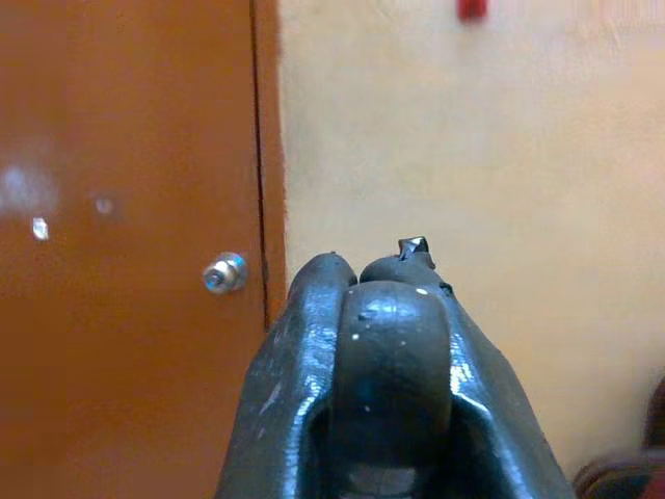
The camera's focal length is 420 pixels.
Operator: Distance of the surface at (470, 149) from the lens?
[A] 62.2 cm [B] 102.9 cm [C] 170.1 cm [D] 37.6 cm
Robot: A
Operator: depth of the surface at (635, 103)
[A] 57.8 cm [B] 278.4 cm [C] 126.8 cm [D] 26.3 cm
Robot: A
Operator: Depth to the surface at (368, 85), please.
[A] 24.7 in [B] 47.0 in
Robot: A
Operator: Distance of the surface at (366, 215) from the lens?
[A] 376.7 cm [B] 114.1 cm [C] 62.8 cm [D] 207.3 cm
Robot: C
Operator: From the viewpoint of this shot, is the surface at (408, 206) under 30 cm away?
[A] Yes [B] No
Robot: B
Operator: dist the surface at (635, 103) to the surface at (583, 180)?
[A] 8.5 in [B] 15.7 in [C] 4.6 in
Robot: C
